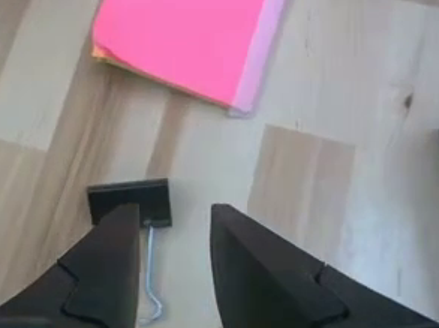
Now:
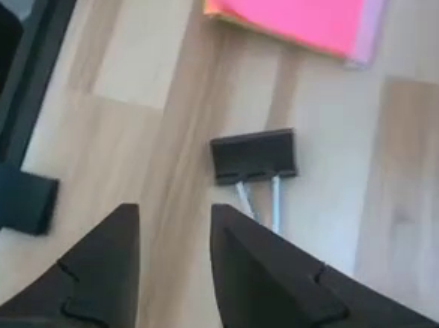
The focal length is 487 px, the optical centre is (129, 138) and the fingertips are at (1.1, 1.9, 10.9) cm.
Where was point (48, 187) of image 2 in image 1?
out of view
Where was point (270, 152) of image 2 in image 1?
[147, 201]
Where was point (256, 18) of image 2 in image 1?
[140, 66]
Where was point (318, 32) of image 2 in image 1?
[201, 81]
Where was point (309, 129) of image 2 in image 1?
[188, 179]
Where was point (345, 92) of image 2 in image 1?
[227, 140]
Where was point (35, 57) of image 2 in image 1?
out of view
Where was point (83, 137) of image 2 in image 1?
out of view
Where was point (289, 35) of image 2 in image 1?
[173, 83]
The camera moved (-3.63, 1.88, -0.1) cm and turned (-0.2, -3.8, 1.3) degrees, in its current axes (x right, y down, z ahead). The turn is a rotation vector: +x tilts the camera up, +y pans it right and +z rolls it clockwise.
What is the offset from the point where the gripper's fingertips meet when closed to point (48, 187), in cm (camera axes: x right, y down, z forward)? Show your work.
In image 1: out of view, so can't triangulate
Depth ≈ 20.5 cm
Right of the camera = (x - centre x) × depth / focal length = (48 - 129) × 20.5 / 487 = -3.4 cm
Down from the camera = (y - centre y) × depth / focal length = (187 - 138) × 20.5 / 487 = 2.1 cm
Offset = (right, down, depth) - fingertips = (-3.4, 2.1, 20.5) - (1.1, 1.9, 10.9) = (-4.5, 0.2, 9.6) cm
Would closing now pinch that exact spot? no
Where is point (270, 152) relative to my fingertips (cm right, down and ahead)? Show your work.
In image 1: (147, 201)
Lens distortion: small
With the camera's turn undone = (147, 201) rotated by (0.2, 3.8, -1.3) degrees = (181, 199)
Parallax in x = 181 - 270 = -89 px
Pixels from centre = 181 - 129 = 52 px
Depth = (focal length × move right - pixels from centre × move ahead) / parallax = (487 × (-3.63) - 52 × (-0.1)) / (-89) = (-1767.81 - (-5.2)) / (-89) = -1762.61 / (-89) = 19.8 cm
Right of the camera = (x - centre x) × depth / focal length = (270 - 129) × 19.8 / 487 = 5.7 cm
Down from the camera = (y - centre y) × depth / focal length = (152 - 138) × 19.8 / 487 = 0.6 cm
Offset = (right, down, depth) - fingertips = (5.7, 0.6, 19.8) - (1.1, 1.9, 10.9) = (4.6, -1.3, 8.9) cm
Would closing now pinch that exact spot? no
